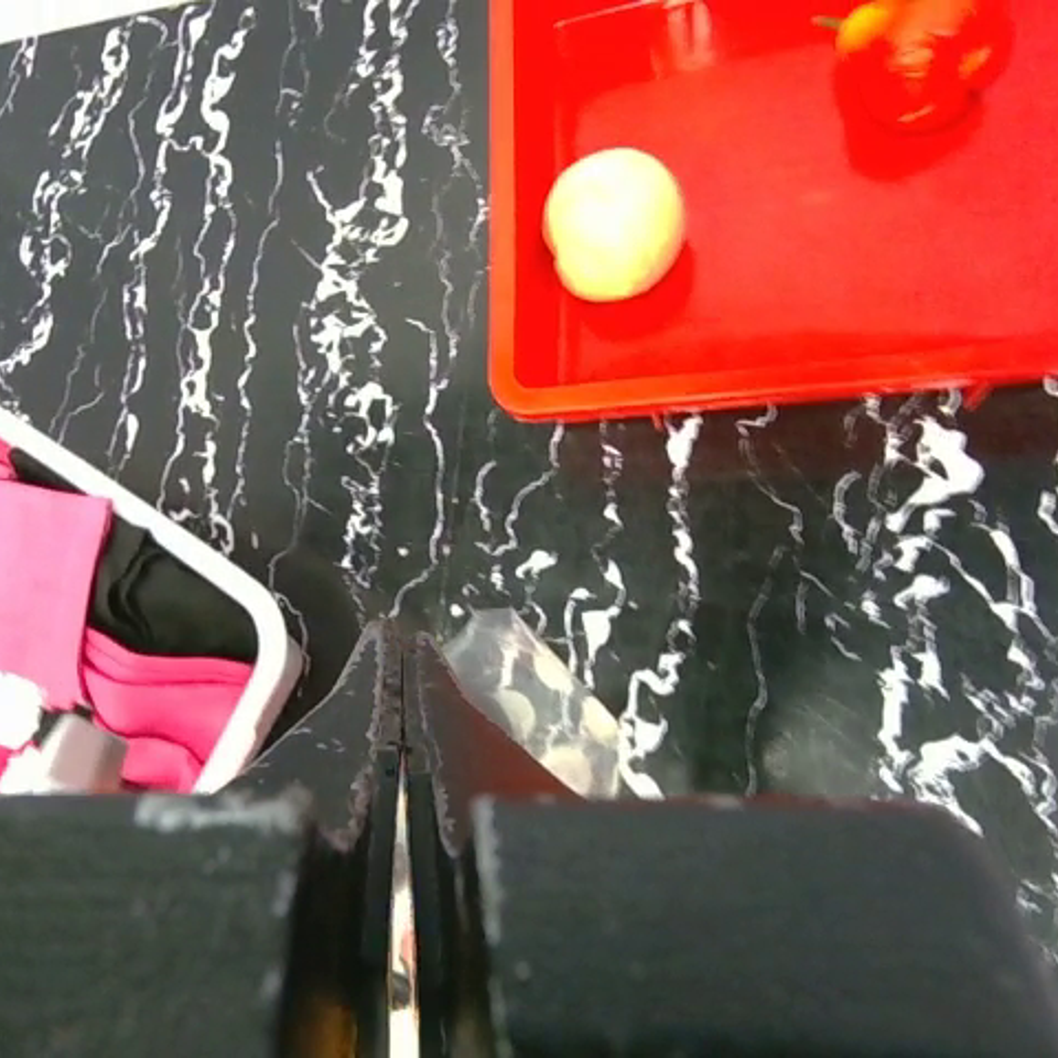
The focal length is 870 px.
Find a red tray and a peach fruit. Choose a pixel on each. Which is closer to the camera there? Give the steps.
Red tray: at (757, 393), depth: about 38.2 cm
Peach fruit: at (613, 223), depth: about 43.0 cm
Depths: 38.2 < 43.0
Closer to the camera: red tray
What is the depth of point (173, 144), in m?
0.633
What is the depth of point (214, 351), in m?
0.588
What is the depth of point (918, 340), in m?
0.428
